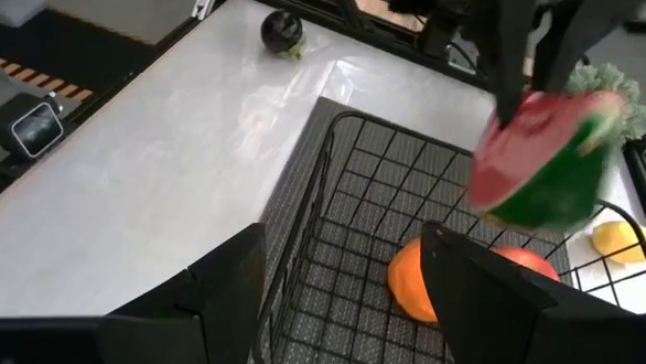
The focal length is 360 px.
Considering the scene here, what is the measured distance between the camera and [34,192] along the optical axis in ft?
1.08

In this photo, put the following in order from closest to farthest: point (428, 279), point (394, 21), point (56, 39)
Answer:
1. point (428, 279)
2. point (394, 21)
3. point (56, 39)

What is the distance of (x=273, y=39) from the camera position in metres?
0.51

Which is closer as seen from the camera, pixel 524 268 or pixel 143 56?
pixel 524 268

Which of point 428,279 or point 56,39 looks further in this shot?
point 56,39

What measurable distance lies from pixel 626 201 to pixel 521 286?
60.6 centimetres

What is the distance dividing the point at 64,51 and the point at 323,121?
1.77m

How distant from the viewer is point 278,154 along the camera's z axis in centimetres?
42.5

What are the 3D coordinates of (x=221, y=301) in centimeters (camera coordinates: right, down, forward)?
(-1.9, 2.2, 6.6)

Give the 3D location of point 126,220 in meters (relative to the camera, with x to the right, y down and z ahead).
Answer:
(-0.186, 0.036, 0.334)

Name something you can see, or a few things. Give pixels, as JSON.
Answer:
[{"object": "red round fruit", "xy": [527, 264]}]

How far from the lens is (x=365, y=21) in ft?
2.03

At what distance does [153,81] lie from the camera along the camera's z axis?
0.45 metres

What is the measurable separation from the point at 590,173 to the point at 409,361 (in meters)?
0.24

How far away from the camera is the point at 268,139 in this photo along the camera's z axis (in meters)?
0.44

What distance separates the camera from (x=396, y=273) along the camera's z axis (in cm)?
32.3

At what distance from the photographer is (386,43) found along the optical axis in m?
0.61

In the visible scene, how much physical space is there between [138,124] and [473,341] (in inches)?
16.52
